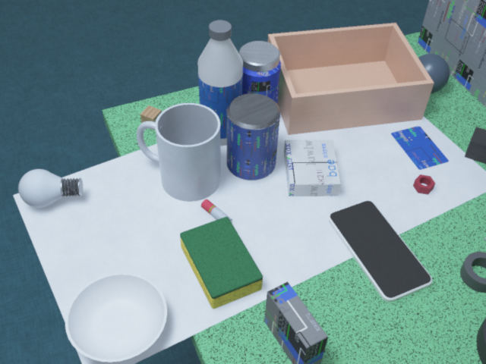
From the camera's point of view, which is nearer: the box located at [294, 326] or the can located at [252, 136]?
the box
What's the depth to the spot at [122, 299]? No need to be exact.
74 centimeters
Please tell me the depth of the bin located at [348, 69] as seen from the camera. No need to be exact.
106 centimeters
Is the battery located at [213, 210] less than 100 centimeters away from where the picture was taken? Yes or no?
yes
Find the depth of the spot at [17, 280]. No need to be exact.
165 centimeters
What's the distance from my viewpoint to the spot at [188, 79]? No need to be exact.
225 centimeters
